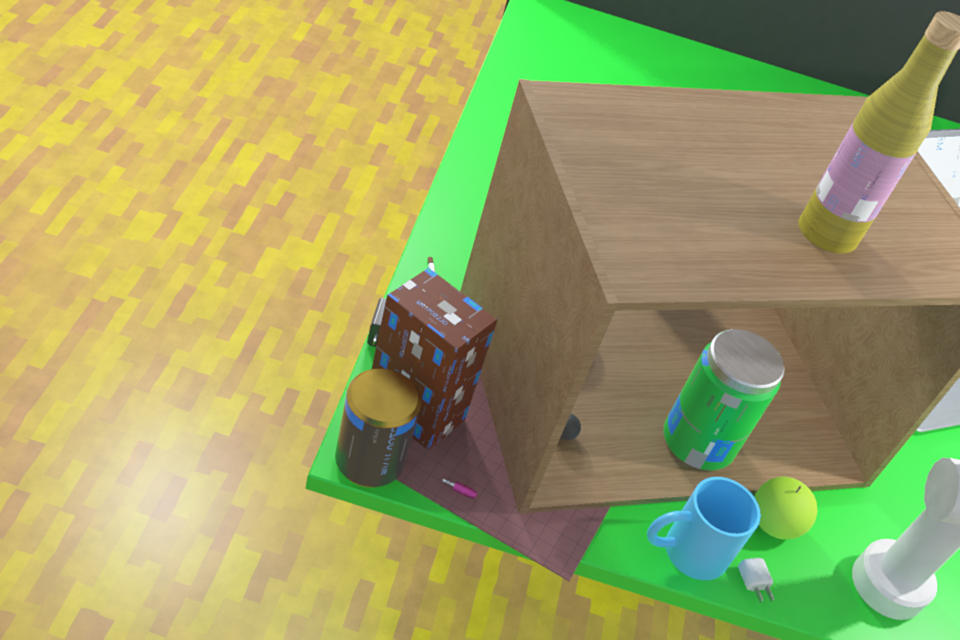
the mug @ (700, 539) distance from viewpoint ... 1.078 metres.
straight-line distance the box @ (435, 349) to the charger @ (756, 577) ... 0.411 metres.
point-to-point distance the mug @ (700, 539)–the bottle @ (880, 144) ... 0.420 metres.
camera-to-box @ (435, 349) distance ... 1.060 metres.
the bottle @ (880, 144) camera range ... 0.923 metres.
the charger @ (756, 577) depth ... 1.115 metres.
